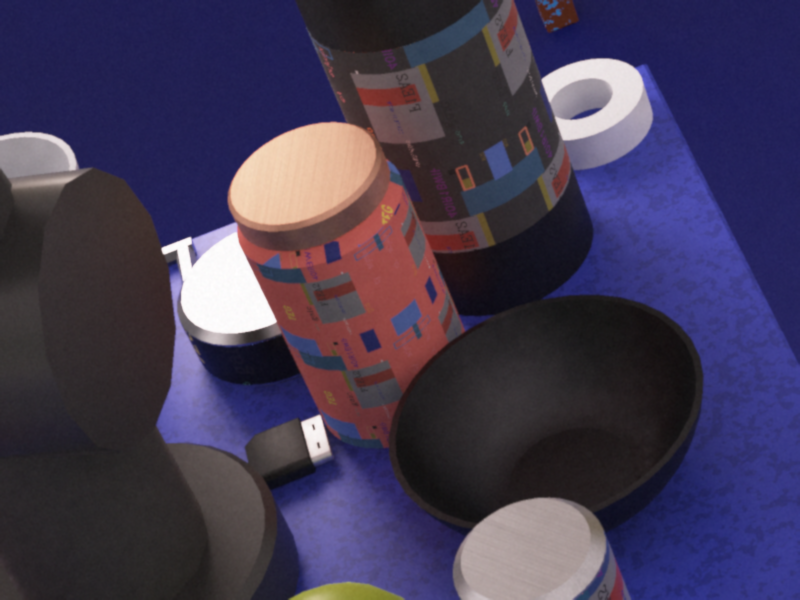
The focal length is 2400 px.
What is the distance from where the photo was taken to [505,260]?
1.081 meters

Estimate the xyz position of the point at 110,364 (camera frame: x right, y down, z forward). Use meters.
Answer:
(-0.108, 0.024, 0.898)

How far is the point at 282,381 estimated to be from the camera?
1109 mm

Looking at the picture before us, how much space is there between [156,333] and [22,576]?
118 mm

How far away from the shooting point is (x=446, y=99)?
3.357ft

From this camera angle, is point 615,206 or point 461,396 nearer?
point 461,396

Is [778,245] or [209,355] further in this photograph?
[778,245]

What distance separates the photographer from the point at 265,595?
981 mm

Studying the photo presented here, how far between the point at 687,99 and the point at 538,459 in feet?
4.698

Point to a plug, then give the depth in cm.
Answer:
[289,451], 106.3 cm

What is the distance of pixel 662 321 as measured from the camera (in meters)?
0.996

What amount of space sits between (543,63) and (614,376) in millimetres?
1534

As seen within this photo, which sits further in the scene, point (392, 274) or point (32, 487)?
point (392, 274)

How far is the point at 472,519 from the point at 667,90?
148.8 centimetres

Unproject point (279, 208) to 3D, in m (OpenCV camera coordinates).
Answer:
(-0.049, -0.037, 0.984)

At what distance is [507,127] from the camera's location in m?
1.045

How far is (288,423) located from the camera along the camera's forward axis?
107.7 centimetres

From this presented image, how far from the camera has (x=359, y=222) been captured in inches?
38.59

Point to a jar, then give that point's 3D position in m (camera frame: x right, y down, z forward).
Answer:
[343,272], at (-0.023, -0.011, 0.986)
